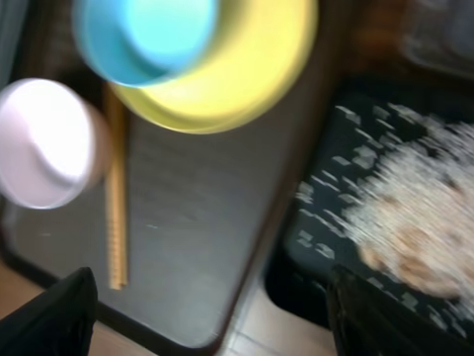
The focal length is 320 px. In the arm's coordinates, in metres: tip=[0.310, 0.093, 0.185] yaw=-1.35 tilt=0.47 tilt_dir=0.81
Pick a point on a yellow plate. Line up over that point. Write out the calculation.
Yellow plate: at (206, 102)
Where the gripper would land: (266, 207)
Error right in the picture ≈ -0.055 m
Error up in the picture ≈ 0.093 m
Picture right, in the arm's axes = (cos(yaw), sin(yaw)) = (cos(-1.35), sin(-1.35)) = (0.219, -0.976)
Picture up, in the arm's axes = (-sin(yaw), cos(yaw)) = (0.976, 0.219)
Move = error right × picture right + error up × picture up = -0.055 × (0.219, -0.976) + 0.093 × (0.976, 0.219) = (0.079, 0.074) m
New position = tip + move = (0.310, 0.093) + (0.079, 0.074) = (0.389, 0.167) m
Distance to move = √(0.079² + 0.074²) = 0.108 m
Lined up to begin with (within 0.02 m)? 0.108 ≥ 0.02, so no
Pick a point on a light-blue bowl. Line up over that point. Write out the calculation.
Light-blue bowl: at (143, 38)
Where the gripper would land: (266, 207)
Error right in the picture ≈ -0.117 m
Error up in the picture ≈ 0.156 m
Picture right, in the arm's axes = (cos(yaw), sin(yaw)) = (cos(-1.35), sin(-1.35)) = (0.219, -0.976)
Picture up, in the arm's axes = (-sin(yaw), cos(yaw)) = (0.976, 0.219)
Move = error right × picture right + error up × picture up = -0.117 × (0.219, -0.976) + 0.156 × (0.976, 0.219) = (0.127, 0.148) m
New position = tip + move = (0.310, 0.093) + (0.127, 0.148) = (0.437, 0.241) m
Distance to move = √(0.127² + 0.148²) = 0.195 m
Lined up to begin with (within 0.02 m)? 0.195 ≥ 0.02, so no
